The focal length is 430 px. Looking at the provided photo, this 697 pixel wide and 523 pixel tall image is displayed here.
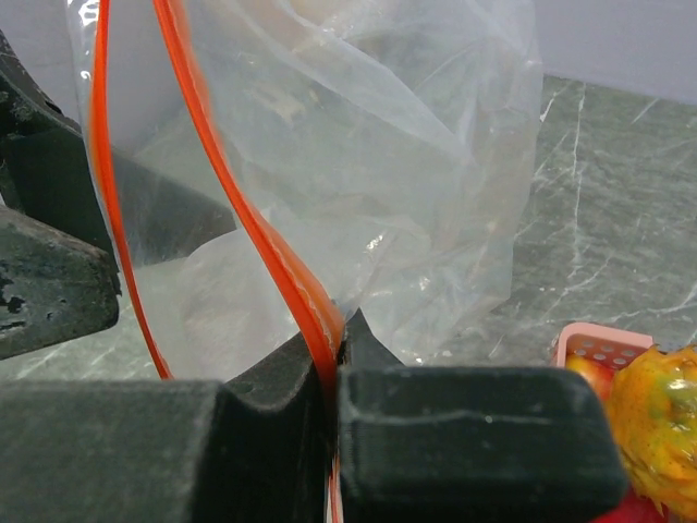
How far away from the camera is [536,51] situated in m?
0.59

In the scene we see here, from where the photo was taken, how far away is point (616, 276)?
1.428 ft

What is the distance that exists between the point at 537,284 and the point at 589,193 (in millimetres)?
143

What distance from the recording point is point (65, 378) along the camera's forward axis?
44.2cm

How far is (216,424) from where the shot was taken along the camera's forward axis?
0.03m

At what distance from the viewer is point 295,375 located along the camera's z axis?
0.268 ft

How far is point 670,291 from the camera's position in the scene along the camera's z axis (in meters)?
0.42

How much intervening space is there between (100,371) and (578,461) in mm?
510

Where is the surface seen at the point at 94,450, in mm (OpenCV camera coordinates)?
(-19, 14, 30)

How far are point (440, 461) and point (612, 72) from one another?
2.250ft

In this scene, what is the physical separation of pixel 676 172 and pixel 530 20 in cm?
27.2

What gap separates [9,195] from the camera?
0.497 ft

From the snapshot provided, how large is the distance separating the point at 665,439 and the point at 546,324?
0.20 m

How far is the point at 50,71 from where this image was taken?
51.2 centimetres

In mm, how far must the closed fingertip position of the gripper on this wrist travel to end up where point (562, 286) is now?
358

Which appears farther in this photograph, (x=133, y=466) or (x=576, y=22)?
(x=576, y=22)

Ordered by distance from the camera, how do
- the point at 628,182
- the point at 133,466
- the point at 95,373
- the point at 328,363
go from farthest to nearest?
the point at 628,182 → the point at 95,373 → the point at 328,363 → the point at 133,466

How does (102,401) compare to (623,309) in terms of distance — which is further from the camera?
(623,309)

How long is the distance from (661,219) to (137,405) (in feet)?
1.83

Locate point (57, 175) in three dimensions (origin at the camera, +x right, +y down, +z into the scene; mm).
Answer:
(-107, -29, 151)

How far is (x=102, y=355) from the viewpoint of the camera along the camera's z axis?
451mm

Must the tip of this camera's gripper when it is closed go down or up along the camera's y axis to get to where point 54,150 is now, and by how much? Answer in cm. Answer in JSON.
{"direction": "up", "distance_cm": 5.5}

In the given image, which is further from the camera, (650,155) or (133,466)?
(650,155)

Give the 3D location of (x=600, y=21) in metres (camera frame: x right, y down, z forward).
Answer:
(0.303, -0.294, 0.525)

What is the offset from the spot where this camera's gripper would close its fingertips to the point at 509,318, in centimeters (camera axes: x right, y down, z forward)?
(15.4, 4.3, 27.5)

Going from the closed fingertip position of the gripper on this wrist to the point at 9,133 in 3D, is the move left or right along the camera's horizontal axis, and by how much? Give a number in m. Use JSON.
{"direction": "left", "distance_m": 0.117}

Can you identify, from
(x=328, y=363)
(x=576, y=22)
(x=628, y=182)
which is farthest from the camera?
(x=576, y=22)
